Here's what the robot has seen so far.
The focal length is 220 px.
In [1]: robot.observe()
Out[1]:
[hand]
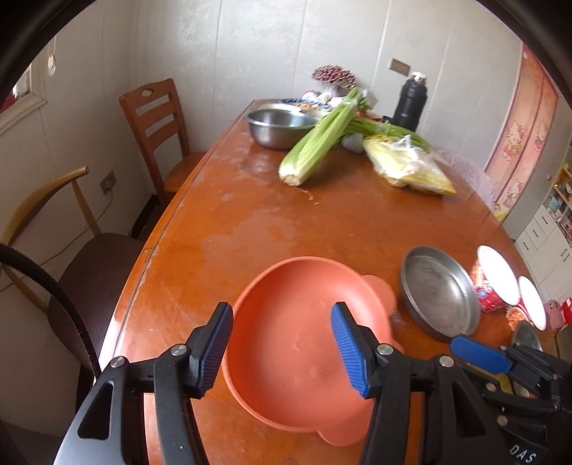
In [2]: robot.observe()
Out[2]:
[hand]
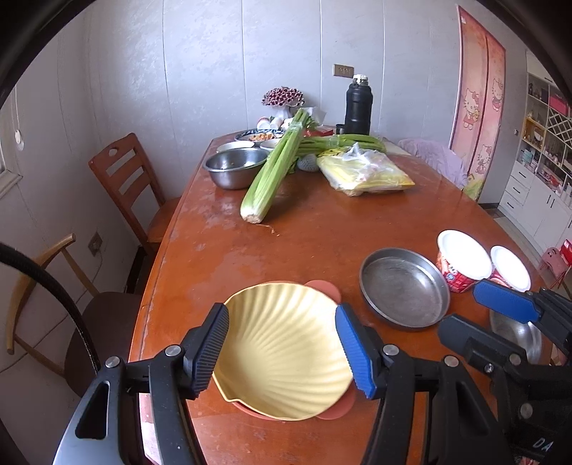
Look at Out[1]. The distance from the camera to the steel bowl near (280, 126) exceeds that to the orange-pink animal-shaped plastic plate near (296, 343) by 197 millimetres.
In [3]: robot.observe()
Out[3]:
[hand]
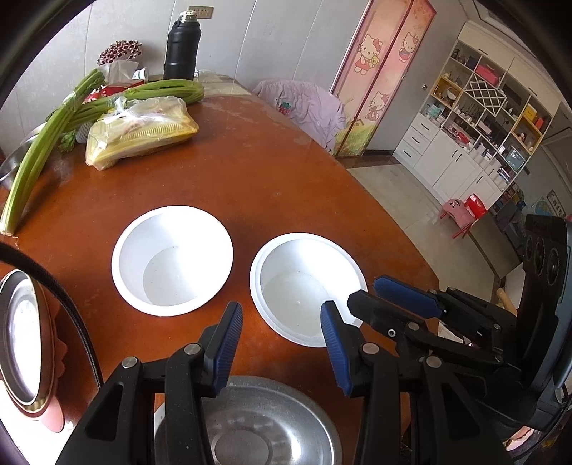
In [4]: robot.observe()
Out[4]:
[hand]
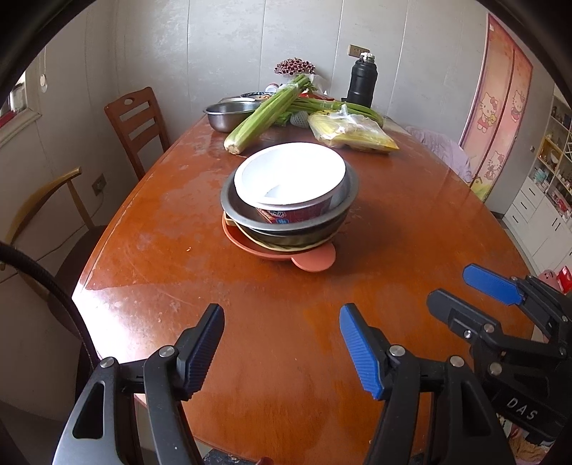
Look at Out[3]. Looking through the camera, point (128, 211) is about 235 millimetres away.
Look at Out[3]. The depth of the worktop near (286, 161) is 384 millimetres.
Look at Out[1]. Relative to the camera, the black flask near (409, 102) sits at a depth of 536 millimetres.
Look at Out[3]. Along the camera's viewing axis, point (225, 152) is 354 millimetres out.
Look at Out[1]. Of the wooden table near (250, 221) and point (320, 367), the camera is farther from the wooden table near (250, 221).
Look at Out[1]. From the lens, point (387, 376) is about 60 millimetres away.
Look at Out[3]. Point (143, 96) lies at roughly 326 millimetres from the camera.
